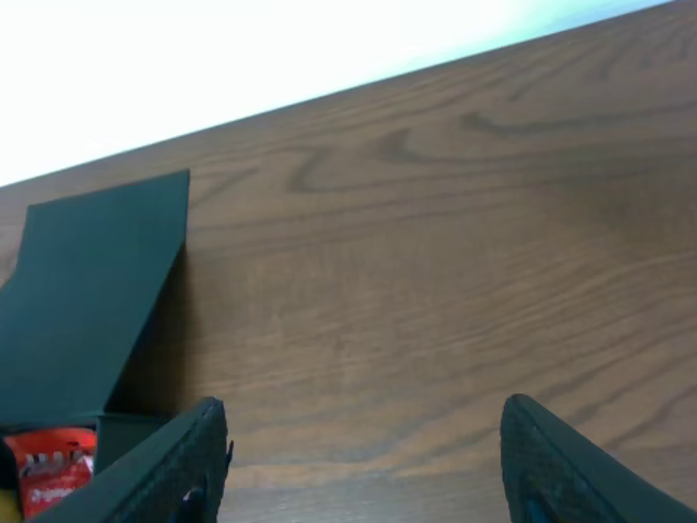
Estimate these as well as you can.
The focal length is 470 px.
> Which sits in front relative to the camera, the surface at (296, 265) or the surface at (598, 478)?
the surface at (598, 478)
> Compute the depth of the surface at (414, 491) in camera coordinates. Measure in cm.
32.7 centimeters
> What is the distance between the camera and the surface at (247, 326)? Measure in cm.
40.5 centimeters
> What distance is the surface at (83, 77) from the camera at? Measure in cm.
44.9 centimeters
> How far into the scene is the surface at (408, 234), counting from the camera? Measure in cm.
39.5 centimeters
